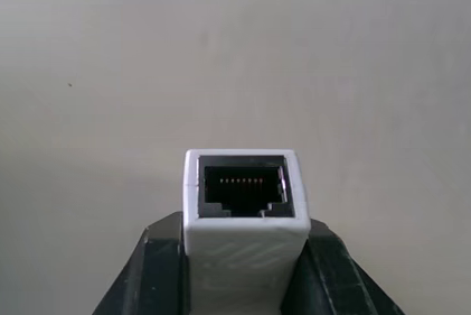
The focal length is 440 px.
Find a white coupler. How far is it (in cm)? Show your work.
Location: (244, 227)
Opposite edges: (182, 233), (308, 233)
Size in the image = 308 - 182 = 126 px
Real size: about 2.1 cm
Distance from the camera = focal length * real size / size in the image = 440 * 2.1 / 126 = 7.3 cm
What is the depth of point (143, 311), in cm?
6.5
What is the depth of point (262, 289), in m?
0.083
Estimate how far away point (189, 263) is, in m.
0.078
